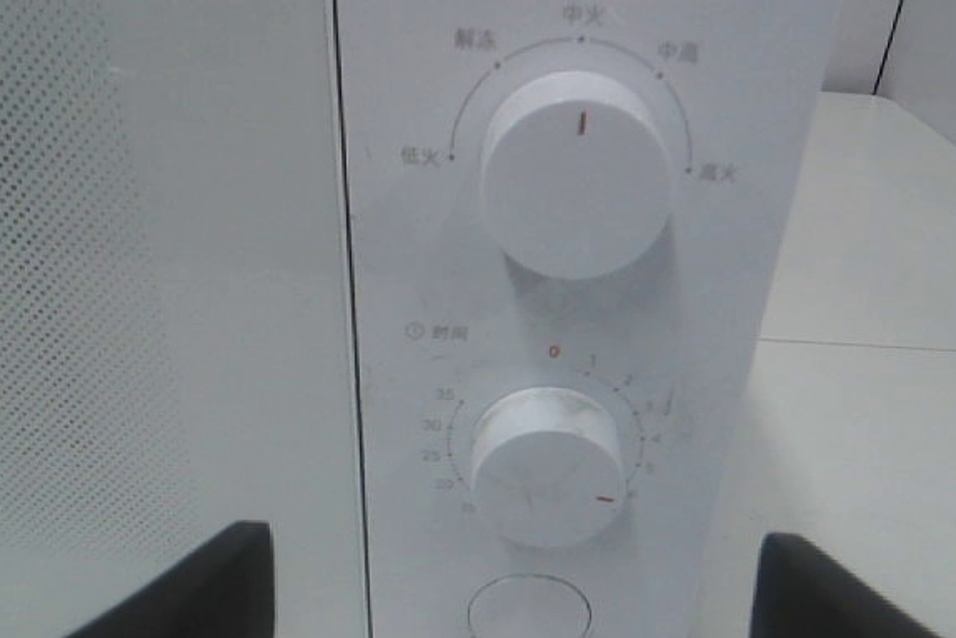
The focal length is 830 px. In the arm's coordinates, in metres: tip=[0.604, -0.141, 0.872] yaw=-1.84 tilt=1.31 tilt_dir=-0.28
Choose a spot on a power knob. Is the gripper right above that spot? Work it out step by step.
Power knob: at (577, 175)
Spot straight below the gripper: below the image
Offset right in the image ~ 0.008 m
Offset up in the image ~ 0.069 m
Image right, in the arm's axes = (cos(yaw), sin(yaw)) = (cos(-1.84), sin(-1.84)) = (-0.266, -0.964)
Image up, in the arm's axes = (-sin(yaw), cos(yaw)) = (0.964, -0.266)
Move = offset right * image right + offset up * image up = 0.008 * (-0.266, -0.964) + 0.069 * (0.964, -0.266) = (0.064, -0.026) m
New position = tip + move = (0.604, -0.141) + (0.064, -0.026) = (0.668, -0.167) m
Length of the move = sqrt(0.064**2 + (-0.026)**2) = 0.069 m
Lined up (within 0.02 m)? 0.069 >= 0.02, so no
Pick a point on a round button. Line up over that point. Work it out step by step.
Round button: at (528, 618)
Spot straight below the gripper: below the image
Offset right in the image ~ 0.009 m
Offset up in the image ~ 0.073 m
Image right, in the arm's axes = (cos(yaw), sin(yaw)) = (cos(-1.84), sin(-1.84)) = (-0.266, -0.964)
Image up, in the arm's axes = (-sin(yaw), cos(yaw)) = (0.964, -0.266)
Move = offset right * image right + offset up * image up = 0.009 * (-0.266, -0.964) + 0.073 * (0.964, -0.266) = (0.068, -0.028) m
New position = tip + move = (0.604, -0.141) + (0.068, -0.028) = (0.672, -0.169) m
Length of the move = sqrt(0.068**2 + (-0.028)**2) = 0.074 m
Lined up already (within 0.02 m)? 0.074 >= 0.02, so no
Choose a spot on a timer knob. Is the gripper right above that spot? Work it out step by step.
Timer knob: at (548, 467)
Spot straight below the gripper: below the image
Offset right in the image ~ 0.009 m
Offset up in the image ~ 0.063 m
Image right, in the arm's axes = (cos(yaw), sin(yaw)) = (cos(-1.84), sin(-1.84)) = (-0.266, -0.964)
Image up, in the arm's axes = (-sin(yaw), cos(yaw)) = (0.964, -0.266)
Move = offset right * image right + offset up * image up = 0.009 * (-0.266, -0.964) + 0.063 * (0.964, -0.266) = (0.058, -0.025) m
New position = tip + move = (0.604, -0.141) + (0.058, -0.025) = (0.662, -0.166) m
Length of the move = sqrt(0.058**2 + (-0.025)**2) = 0.063 m
Lined up (within 0.02 m)? 0.063 >= 0.02, so no
